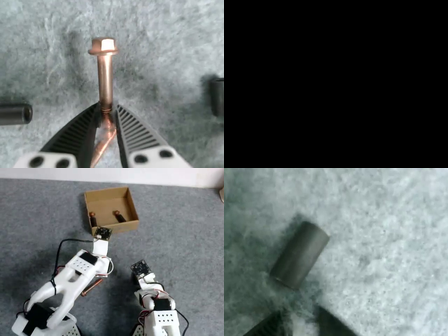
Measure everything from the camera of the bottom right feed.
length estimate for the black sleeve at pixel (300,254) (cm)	4
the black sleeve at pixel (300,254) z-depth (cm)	11
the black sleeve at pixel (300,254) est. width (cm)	2
